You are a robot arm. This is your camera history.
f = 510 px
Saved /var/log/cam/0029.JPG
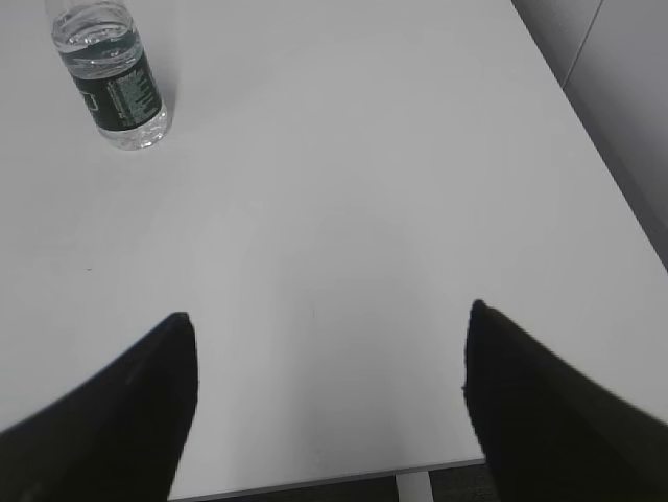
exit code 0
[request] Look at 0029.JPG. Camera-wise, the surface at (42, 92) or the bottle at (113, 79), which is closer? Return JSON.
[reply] {"result": "bottle at (113, 79)"}
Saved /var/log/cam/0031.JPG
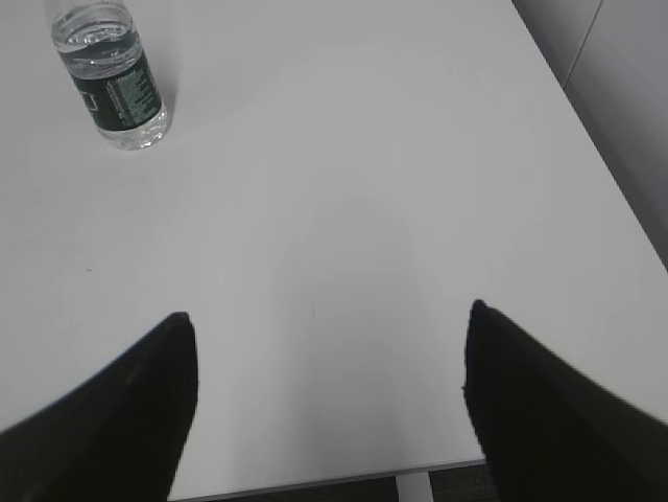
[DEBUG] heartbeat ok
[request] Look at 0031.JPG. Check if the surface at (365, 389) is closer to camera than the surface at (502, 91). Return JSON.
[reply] {"result": true}
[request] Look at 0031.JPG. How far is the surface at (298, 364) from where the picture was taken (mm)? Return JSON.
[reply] {"result_mm": 344}
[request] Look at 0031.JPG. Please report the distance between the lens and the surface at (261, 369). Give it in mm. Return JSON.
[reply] {"result_mm": 343}
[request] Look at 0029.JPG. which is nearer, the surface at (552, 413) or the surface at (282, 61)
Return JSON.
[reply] {"result": "surface at (552, 413)"}
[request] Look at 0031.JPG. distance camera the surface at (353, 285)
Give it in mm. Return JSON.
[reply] {"result_mm": 378}
